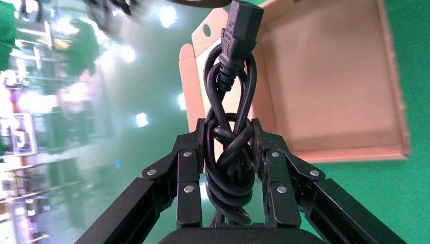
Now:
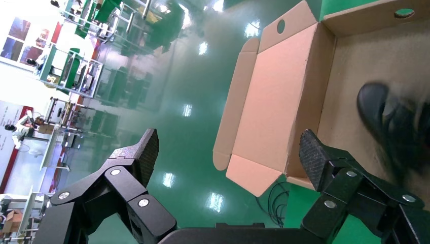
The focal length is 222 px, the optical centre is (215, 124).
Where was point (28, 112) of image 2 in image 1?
out of view
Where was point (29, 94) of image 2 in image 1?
out of view
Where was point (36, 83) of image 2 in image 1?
out of view
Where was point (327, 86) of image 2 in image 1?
[267, 71]
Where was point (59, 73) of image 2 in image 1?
out of view
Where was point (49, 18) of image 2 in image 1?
out of view
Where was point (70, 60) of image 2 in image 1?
out of view
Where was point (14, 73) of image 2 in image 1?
out of view
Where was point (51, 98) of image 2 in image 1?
out of view
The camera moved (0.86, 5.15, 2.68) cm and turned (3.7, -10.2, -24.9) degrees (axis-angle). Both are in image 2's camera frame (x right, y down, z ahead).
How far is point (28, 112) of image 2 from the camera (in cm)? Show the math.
Same point in image 1: out of view, so can't triangulate
Estimated depth ≈ 526.0 cm
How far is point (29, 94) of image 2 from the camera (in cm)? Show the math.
Same point in image 1: out of view, so can't triangulate
Estimated depth ≈ 525.9 cm
